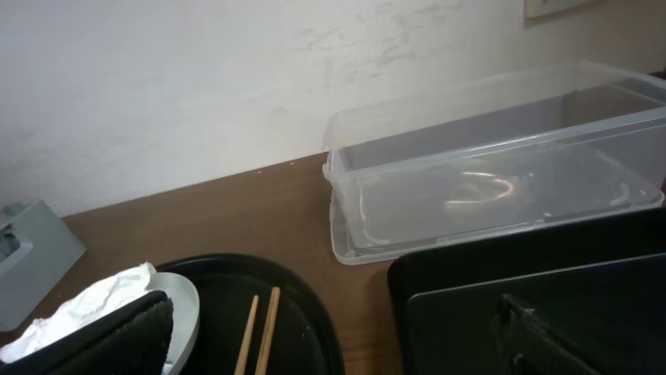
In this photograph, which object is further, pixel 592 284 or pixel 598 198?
pixel 598 198

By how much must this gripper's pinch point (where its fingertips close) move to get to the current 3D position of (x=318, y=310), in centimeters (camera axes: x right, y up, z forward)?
(-0.9, -7.2, 19.5)

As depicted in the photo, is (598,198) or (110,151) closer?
(598,198)

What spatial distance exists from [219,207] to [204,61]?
0.238m

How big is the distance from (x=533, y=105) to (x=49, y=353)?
0.535 meters

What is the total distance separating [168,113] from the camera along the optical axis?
58.6cm

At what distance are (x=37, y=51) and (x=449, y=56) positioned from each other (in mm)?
662

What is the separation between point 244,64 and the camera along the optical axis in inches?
21.68

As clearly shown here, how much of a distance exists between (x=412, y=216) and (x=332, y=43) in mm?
337

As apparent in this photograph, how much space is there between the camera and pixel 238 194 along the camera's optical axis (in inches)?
22.47

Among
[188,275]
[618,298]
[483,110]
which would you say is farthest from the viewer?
[483,110]

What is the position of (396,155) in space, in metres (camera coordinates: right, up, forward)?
(0.097, 0.044, 0.488)

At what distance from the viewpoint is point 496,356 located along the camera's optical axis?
23.3 cm

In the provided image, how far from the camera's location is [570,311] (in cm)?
24.8

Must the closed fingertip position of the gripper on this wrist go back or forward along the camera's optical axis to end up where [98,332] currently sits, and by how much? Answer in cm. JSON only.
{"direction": "back", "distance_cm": 2.7}

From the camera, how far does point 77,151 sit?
0.616 metres

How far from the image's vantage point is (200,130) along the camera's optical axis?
1.981 ft

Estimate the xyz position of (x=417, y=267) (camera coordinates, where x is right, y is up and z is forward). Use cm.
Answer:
(7.3, -6.8, 28.2)

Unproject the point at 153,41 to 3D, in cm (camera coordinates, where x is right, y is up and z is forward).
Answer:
(-27.9, 22.9, 53.0)

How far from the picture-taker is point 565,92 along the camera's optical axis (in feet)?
1.469

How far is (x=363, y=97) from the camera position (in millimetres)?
584

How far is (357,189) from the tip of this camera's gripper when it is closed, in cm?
22.0

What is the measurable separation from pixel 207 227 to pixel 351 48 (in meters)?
0.359

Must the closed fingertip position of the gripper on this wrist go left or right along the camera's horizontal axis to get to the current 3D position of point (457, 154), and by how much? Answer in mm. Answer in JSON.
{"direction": "right", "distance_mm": 107}

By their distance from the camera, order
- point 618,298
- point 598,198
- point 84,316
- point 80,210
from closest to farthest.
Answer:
point 618,298, point 84,316, point 598,198, point 80,210

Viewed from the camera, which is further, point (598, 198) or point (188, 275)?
point (188, 275)

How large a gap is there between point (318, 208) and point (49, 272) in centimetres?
37.5
